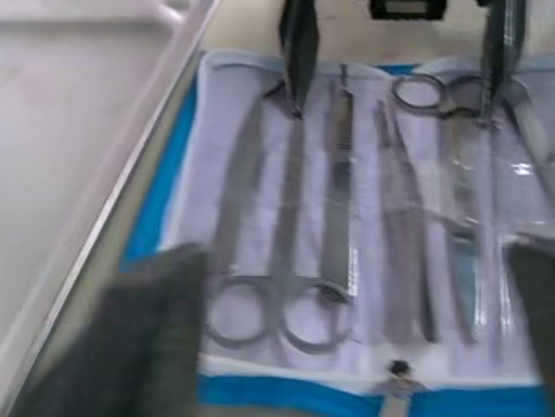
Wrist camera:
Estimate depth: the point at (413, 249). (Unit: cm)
20.2 cm
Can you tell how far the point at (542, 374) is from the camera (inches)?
3.3 in
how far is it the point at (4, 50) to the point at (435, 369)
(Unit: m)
0.291 m
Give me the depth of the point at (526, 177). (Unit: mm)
222 mm
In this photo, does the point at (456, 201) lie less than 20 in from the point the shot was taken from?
yes
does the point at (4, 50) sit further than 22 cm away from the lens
yes
